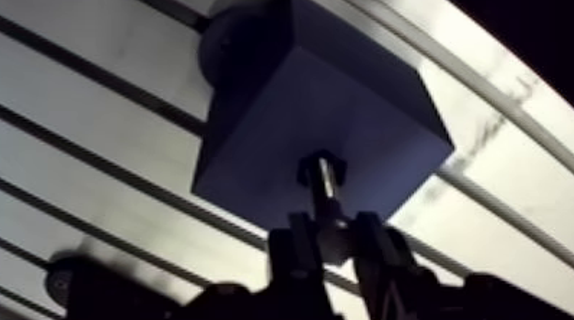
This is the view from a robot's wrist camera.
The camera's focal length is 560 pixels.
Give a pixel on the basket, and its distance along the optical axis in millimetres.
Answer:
The camera can't see the basket from here.
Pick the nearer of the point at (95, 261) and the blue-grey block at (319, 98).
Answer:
the blue-grey block at (319, 98)
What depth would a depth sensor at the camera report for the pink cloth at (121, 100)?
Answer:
No pink cloth in view, so I can't say.
